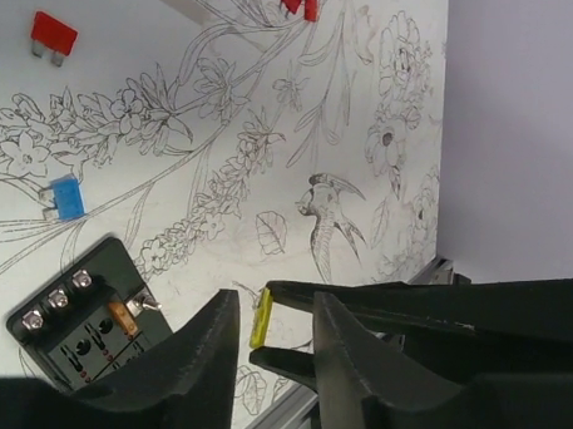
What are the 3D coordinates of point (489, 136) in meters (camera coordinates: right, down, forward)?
(0.268, -0.103, 0.654)

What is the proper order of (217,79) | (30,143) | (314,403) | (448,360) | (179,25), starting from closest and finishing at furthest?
(448,360)
(30,143)
(179,25)
(217,79)
(314,403)

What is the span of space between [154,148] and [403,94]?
1.136ft

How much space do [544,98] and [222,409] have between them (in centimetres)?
62.7

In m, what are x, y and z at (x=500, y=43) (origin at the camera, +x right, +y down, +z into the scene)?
(0.266, -0.212, 0.620)

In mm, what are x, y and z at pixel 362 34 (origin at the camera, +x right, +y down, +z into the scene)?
(70, -164, 459)

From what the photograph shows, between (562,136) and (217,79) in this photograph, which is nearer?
(217,79)

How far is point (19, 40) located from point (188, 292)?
0.568 ft

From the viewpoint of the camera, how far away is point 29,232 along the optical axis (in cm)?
23.0

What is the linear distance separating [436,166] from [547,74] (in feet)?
0.546

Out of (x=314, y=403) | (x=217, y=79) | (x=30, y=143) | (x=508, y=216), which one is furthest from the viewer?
(x=508, y=216)

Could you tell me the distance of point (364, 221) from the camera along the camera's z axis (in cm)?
51.2

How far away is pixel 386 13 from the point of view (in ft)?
1.612

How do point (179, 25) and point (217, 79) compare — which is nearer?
point (179, 25)

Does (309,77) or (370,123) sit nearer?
(309,77)

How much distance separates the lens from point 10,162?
0.220m

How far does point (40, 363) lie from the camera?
0.763ft

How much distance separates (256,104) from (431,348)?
0.723 feet

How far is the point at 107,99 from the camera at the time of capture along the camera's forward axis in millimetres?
256

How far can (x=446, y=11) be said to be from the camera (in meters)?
0.619

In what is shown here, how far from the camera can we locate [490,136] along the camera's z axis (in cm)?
65.4

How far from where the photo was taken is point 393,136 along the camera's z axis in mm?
542
